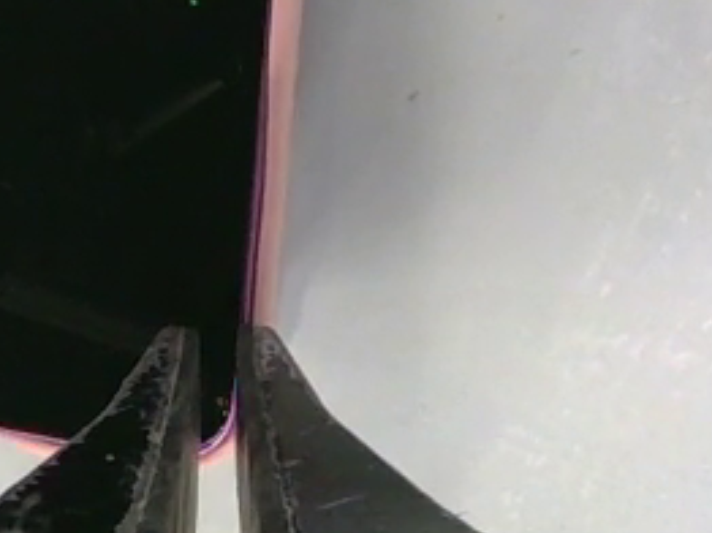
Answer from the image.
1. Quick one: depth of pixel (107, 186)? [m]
I'd say 0.150 meters.
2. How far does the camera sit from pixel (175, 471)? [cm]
Estimated at 11.1 centimeters.
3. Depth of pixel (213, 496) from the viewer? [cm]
17.7 centimeters from the camera.
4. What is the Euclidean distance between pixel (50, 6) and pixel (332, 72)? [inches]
About 1.6 inches apart.
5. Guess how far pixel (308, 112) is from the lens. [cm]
About 15.2 centimeters from the camera.
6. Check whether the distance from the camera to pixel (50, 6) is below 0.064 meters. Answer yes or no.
no
